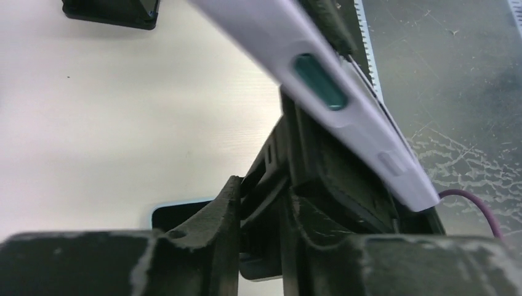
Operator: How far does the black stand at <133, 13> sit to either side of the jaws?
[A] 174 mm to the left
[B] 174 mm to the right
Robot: A
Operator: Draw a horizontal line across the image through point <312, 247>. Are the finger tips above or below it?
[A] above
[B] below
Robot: A
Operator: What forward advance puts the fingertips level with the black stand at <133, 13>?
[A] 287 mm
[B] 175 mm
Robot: A
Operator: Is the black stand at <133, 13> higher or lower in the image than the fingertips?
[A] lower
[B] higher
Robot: B
